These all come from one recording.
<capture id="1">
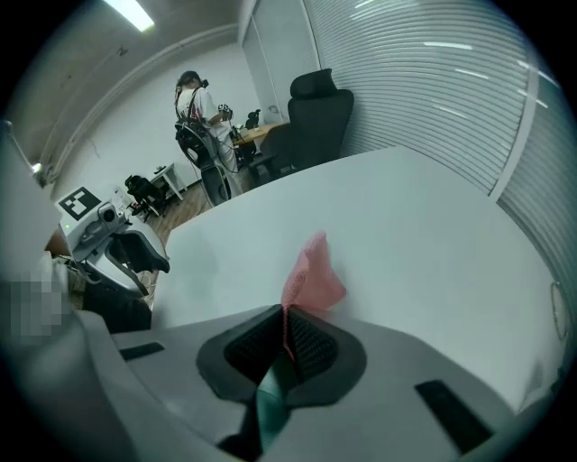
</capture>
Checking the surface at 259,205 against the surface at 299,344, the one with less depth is the surface at 299,344.
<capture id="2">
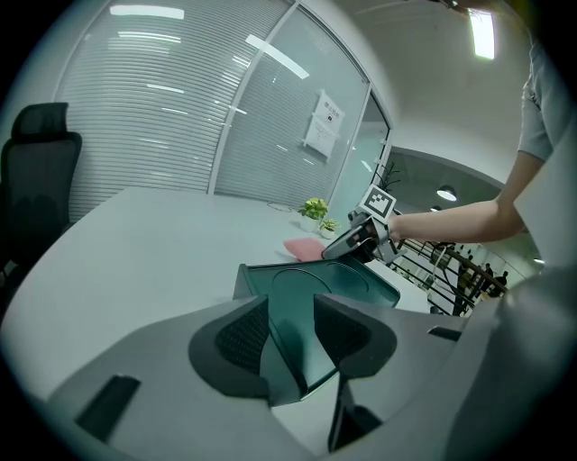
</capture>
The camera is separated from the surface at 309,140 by 903mm.
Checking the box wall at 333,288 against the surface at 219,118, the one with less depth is the box wall at 333,288.
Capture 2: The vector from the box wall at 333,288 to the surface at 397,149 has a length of 2631mm.
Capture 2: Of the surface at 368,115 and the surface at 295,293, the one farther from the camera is the surface at 368,115.
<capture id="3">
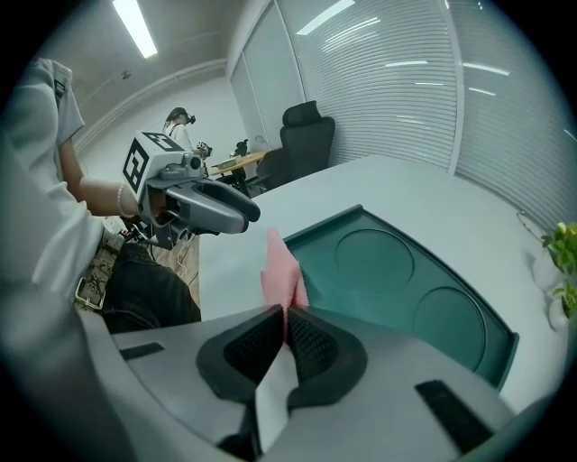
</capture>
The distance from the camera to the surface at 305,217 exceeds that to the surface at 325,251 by 177mm.
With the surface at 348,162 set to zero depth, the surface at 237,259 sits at -348mm.
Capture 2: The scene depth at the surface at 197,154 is 583mm.
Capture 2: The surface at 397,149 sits 1653mm from the camera.
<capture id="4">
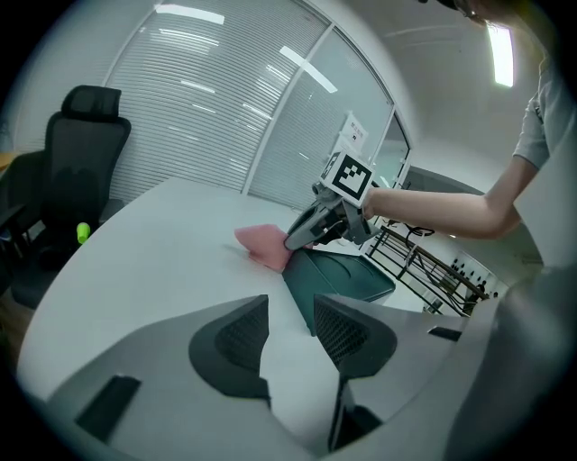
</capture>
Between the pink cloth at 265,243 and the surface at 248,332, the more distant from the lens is the pink cloth at 265,243.
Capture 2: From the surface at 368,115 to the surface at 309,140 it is 1107mm.
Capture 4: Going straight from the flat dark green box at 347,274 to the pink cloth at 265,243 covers 174mm.
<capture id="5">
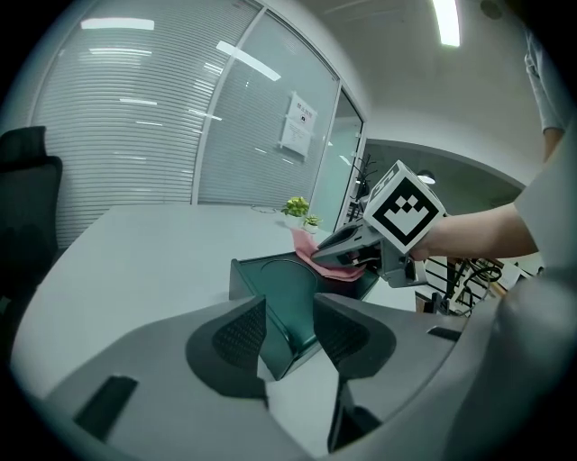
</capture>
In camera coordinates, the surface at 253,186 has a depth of 925mm.
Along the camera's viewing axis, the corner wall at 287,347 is 96mm out.
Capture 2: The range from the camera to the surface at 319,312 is 89mm.
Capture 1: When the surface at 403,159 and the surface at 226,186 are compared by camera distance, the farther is the surface at 226,186.
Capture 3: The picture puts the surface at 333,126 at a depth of 790mm.
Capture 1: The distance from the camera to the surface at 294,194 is 345mm.
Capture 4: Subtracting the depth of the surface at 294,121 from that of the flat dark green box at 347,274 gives -512mm.
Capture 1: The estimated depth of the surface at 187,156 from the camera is 910mm.
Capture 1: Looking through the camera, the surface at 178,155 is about 1957mm away.
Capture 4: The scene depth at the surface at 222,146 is 665mm.
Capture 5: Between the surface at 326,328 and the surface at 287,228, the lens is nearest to the surface at 326,328.
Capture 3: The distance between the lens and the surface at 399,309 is 83mm.
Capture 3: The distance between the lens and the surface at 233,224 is 135mm.
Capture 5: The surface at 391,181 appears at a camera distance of 111mm.
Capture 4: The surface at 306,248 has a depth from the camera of 261mm.
